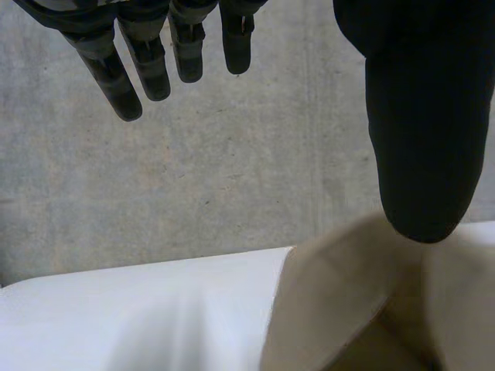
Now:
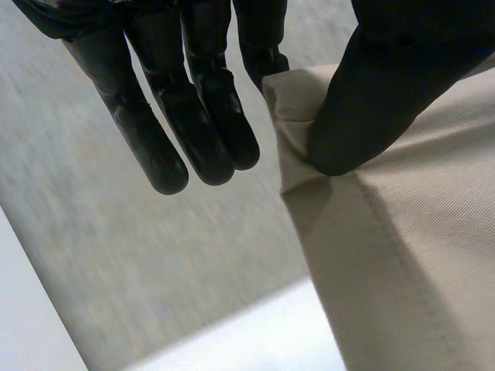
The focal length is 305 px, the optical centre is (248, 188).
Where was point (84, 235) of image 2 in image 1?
[40, 113]
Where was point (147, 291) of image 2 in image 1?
[91, 199]
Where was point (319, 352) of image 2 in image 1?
[252, 313]
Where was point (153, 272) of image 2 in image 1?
[104, 181]
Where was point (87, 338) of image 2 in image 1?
[8, 228]
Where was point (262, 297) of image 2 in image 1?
[214, 250]
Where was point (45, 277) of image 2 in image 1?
out of view
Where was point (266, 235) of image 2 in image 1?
[240, 185]
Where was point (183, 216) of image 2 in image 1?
[157, 131]
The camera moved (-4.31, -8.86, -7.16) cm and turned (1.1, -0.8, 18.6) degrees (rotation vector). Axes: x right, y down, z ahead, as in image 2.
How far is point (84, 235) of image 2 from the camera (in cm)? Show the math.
Same point in image 1: (40, 113)
Lens distortion: small
Corrected for the turn = (40, 113) rotated by (-1.1, 0.8, -18.6) degrees = (35, 188)
Disparity in x = 35 - 84 = -49 px
Pixels from centre = 35 - 248 = -213 px
Depth = (focal length * move right - pixels from centre * move ahead) / disparity = (305 * (-4.31) - (-213) * (-7.16)) / (-49) = (-1314.55 - 1525.08) / (-49) = -2839.63 / (-49) = 58.0 cm
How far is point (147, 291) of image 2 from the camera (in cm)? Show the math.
Same point in image 1: (91, 199)
Lens distortion: small
Corrected for the turn = (91, 199) rotated by (-1.1, 0.8, -18.6) degrees = (108, 253)
Disparity in x = 108 - 147 = -39 px
Pixels from centre = 108 - 248 = -140 px
Depth = (focal length * move right - pixels from centre * move ahead) / disparity = (305 * (-4.31) - (-140) * (-7.16)) / (-39) = (-1314.55 - 1002.4) / (-39) = -2316.95 / (-39) = 59.4 cm
